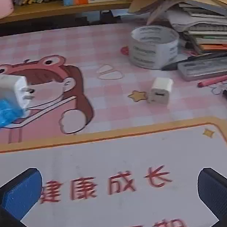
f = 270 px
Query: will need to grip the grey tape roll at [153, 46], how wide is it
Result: 3 inches
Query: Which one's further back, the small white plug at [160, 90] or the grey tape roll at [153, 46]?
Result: the grey tape roll
